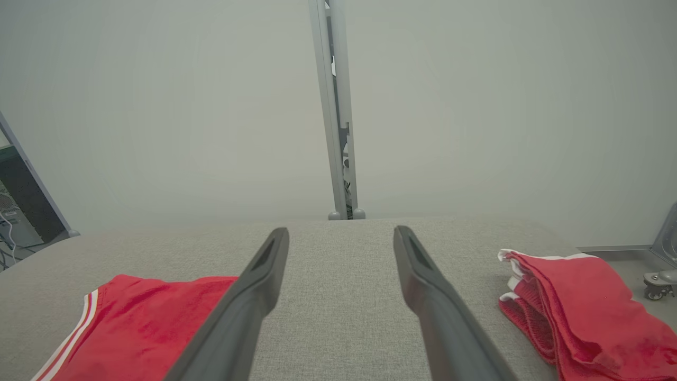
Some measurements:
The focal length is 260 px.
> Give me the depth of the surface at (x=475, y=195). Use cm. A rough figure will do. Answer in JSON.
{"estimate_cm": 75}
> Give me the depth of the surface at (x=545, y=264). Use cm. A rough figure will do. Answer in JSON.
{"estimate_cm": 25}
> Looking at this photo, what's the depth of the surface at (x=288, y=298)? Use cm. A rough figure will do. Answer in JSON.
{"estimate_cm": 32}
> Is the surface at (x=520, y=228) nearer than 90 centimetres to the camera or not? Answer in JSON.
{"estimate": true}
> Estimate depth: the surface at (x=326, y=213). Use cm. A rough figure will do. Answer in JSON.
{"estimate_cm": 82}
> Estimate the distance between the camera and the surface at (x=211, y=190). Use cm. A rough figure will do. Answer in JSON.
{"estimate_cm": 81}
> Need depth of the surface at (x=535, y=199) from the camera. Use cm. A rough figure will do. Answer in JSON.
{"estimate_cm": 74}
